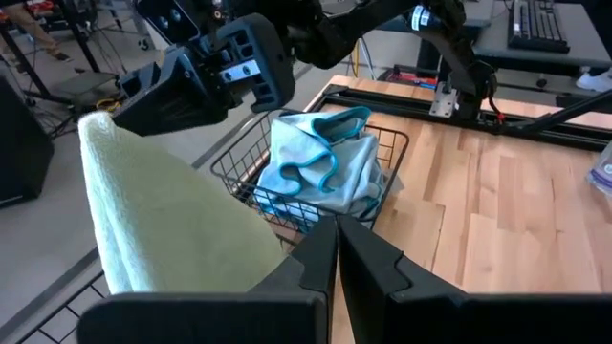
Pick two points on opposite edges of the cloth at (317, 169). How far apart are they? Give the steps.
True size ≈ 19.7 cm
Edge pixels: (259, 179), (377, 160)
Size in the image = √((377 − 259)² + (179 − 160)²) = 120 px
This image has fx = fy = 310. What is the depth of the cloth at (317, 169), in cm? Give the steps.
Depth = focal length × true size ÷ size in the image = 310 × 19.7 ÷ 120 = 50.9 cm
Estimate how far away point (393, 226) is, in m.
0.550
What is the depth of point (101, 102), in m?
2.733
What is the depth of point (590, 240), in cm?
50.4
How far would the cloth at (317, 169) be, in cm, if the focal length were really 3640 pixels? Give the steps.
Depth = focal length × true size ÷ size in the image = 3640 × 19.7 ÷ 120 = 597.6 cm
